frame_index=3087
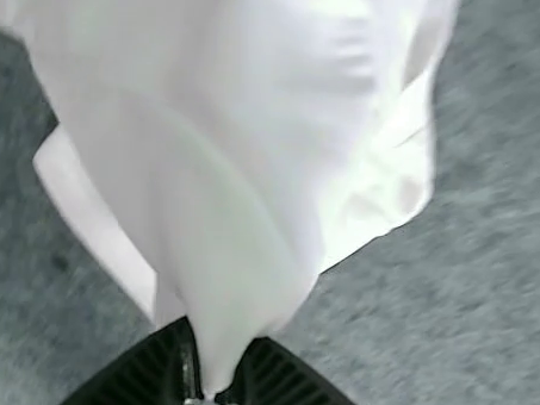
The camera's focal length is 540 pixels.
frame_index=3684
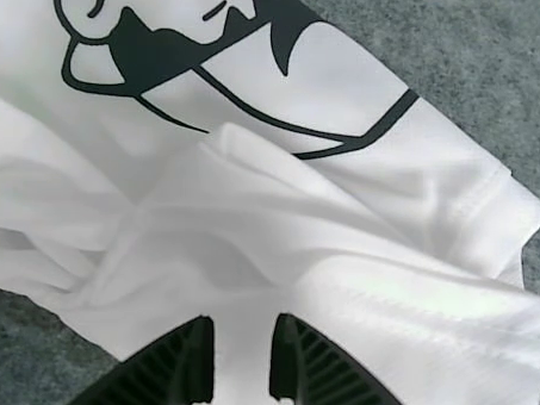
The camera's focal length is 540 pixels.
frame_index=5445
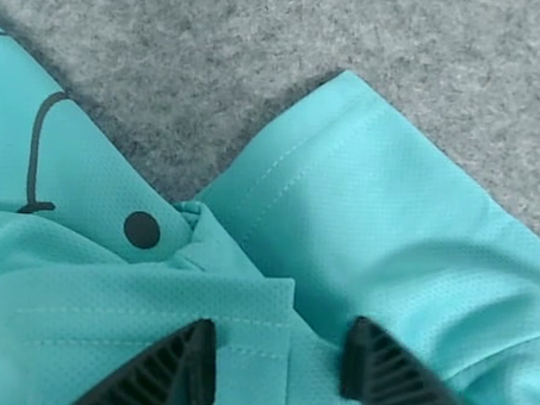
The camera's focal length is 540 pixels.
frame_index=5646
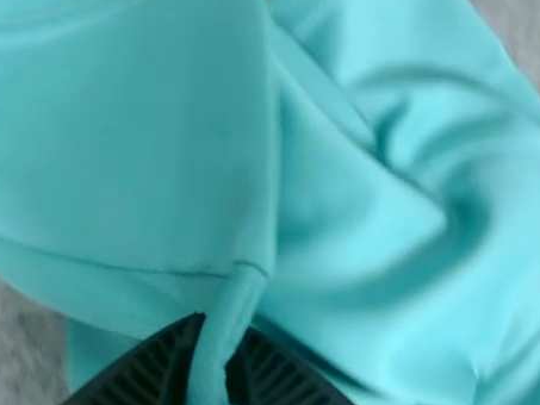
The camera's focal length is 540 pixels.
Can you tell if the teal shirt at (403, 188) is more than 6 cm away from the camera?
Yes
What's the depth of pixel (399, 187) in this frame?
14.4 cm
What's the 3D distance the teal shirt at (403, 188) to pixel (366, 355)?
4.5 cm
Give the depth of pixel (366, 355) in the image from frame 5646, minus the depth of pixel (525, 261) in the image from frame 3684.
-4.4 cm
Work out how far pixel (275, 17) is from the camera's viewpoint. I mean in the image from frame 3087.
18.5 cm
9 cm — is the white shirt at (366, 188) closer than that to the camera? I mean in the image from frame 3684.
No
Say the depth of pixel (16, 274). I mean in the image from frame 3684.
15.0 cm
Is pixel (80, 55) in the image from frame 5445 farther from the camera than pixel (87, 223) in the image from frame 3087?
No
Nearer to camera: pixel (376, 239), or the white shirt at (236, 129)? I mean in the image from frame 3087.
The white shirt at (236, 129)
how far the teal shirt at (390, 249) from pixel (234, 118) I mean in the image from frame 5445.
6.1 cm
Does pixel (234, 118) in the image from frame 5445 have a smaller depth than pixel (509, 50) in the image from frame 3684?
Yes
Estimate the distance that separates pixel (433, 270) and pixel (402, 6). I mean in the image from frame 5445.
8.4 cm
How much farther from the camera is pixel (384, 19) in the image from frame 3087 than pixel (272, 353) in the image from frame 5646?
8.4 cm
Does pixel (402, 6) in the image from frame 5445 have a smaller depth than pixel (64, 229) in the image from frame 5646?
No
